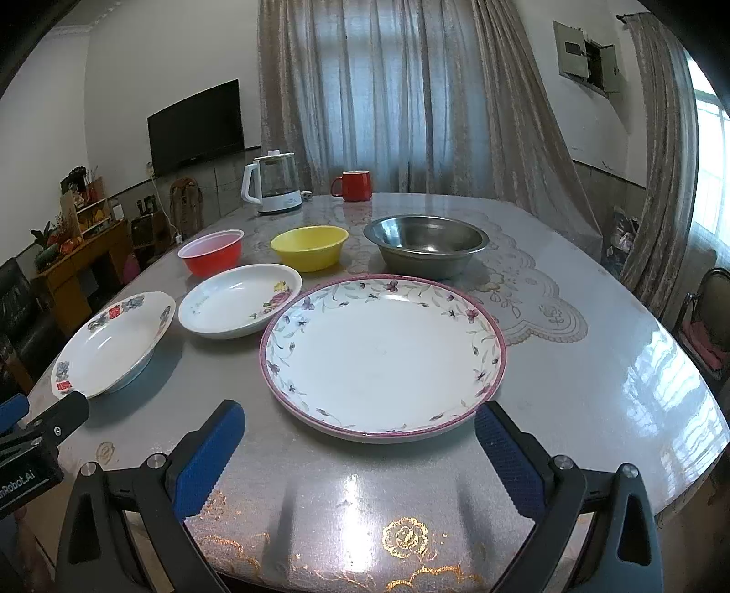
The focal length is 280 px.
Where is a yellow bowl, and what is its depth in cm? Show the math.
Position in the image: (302, 258)
Edges: (277, 253), (342, 244)
Apparent size = sqrt((342 - 277)^2 + (253 - 244)^2) = 66 px
Actual size: about 9.0 cm
Distance from the camera = focal length * actual size / apparent size = 280 * 9.0 / 66 = 38.2 cm
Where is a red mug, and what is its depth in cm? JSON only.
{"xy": [356, 182], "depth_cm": 73.4}
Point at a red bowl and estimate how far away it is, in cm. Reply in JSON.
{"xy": [211, 254], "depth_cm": 36.0}
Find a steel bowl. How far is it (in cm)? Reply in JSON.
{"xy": [447, 239], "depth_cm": 41.6}
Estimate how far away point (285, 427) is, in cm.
18.8
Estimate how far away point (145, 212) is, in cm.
198.7
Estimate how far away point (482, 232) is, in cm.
37.6
